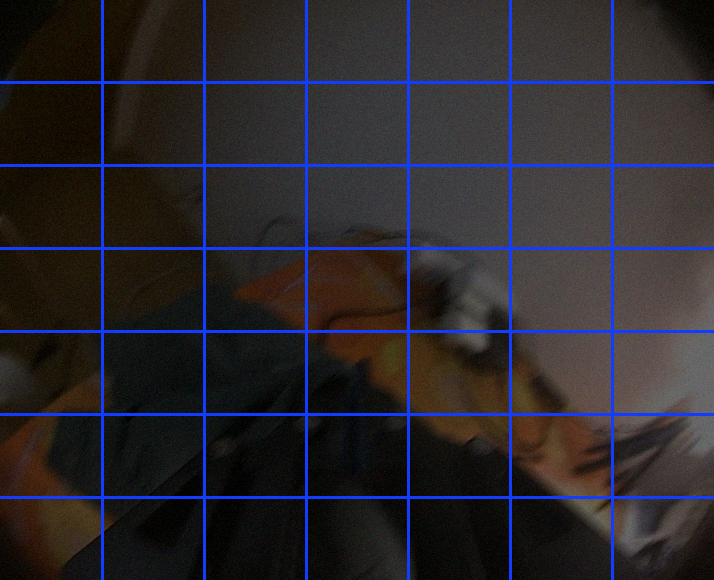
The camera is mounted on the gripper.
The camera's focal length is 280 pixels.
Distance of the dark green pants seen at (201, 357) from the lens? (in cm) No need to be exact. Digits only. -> 15
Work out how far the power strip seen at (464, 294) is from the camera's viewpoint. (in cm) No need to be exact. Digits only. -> 28
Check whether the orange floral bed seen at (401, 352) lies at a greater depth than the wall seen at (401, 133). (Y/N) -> N
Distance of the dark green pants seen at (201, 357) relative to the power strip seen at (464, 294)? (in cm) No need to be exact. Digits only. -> 26
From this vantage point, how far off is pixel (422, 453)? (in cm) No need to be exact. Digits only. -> 6
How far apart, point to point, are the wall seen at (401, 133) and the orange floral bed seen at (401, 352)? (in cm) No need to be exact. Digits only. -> 28
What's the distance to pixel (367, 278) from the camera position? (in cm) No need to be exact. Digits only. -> 29
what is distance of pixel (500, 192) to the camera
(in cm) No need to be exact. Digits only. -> 29
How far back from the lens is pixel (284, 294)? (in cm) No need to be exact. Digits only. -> 23
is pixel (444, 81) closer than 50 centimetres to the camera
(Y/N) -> Y
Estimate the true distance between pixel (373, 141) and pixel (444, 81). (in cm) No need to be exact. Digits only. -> 14
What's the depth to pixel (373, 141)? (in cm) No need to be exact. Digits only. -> 34
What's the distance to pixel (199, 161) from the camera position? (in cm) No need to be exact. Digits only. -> 54
